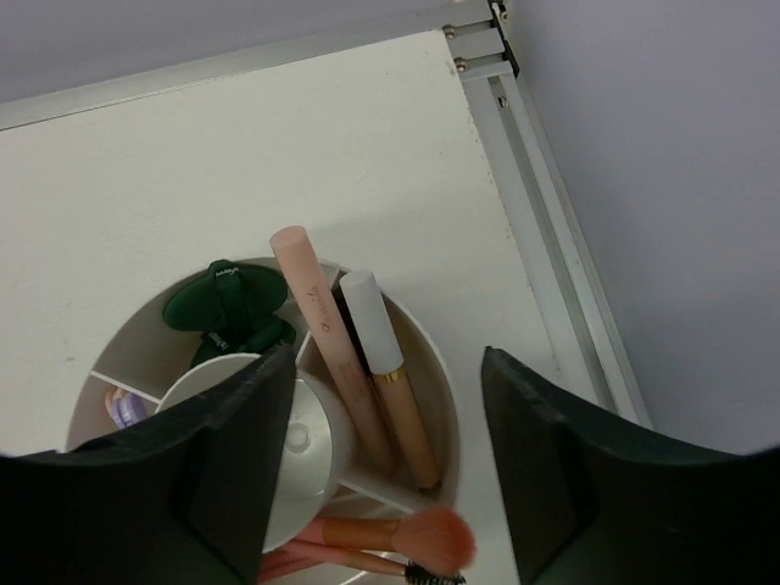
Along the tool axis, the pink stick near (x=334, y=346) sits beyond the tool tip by 0.015 m.
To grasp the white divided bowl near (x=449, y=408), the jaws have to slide right.
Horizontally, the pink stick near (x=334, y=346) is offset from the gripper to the left.
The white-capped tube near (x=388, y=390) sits 0.177 m from the camera.
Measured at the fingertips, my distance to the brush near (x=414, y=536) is 0.059 m.
